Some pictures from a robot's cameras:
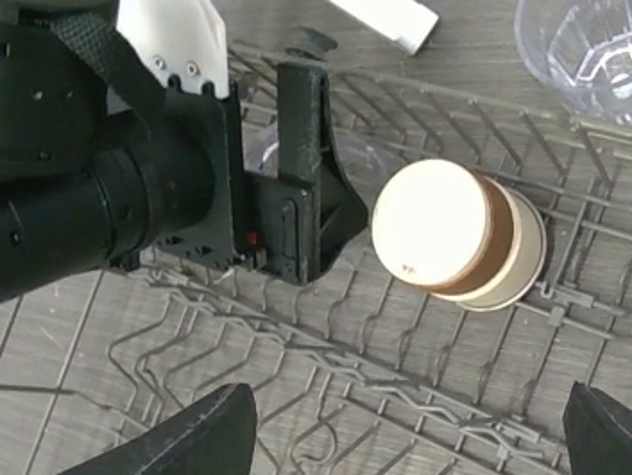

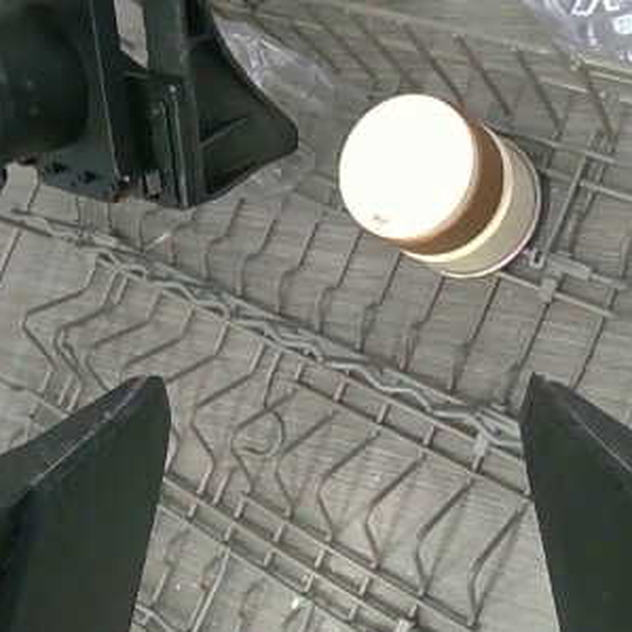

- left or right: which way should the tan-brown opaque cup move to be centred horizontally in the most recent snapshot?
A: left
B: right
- A: left
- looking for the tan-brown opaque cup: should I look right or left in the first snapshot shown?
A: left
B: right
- B: right
